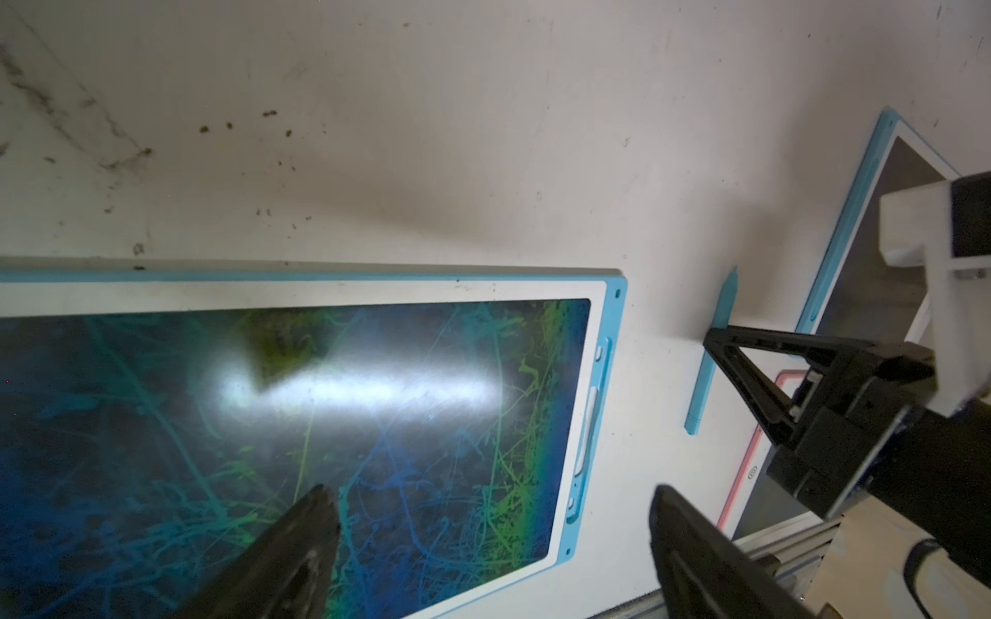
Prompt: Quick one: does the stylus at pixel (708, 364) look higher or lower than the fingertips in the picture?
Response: The stylus at pixel (708, 364) is higher in the picture.

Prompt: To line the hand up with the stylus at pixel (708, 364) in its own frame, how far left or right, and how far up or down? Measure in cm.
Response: Shift 15.5 cm to the right and 5.9 cm down.

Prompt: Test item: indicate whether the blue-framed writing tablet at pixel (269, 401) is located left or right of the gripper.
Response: That's left.

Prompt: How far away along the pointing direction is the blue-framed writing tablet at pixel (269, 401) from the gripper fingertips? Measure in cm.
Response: Approximately 3.8 cm.

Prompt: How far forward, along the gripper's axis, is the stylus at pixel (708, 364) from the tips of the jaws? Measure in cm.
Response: Looks like 14.2 cm.

